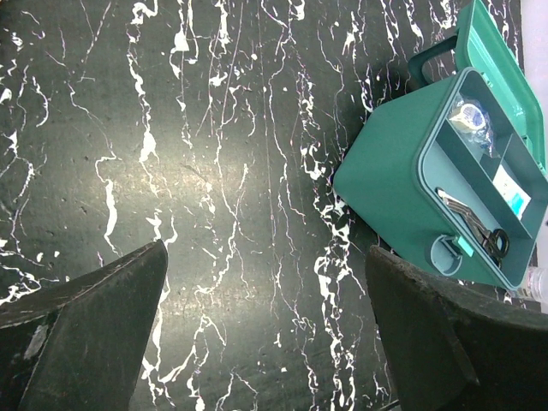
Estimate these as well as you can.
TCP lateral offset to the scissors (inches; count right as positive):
+10.5
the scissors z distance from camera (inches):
15.3
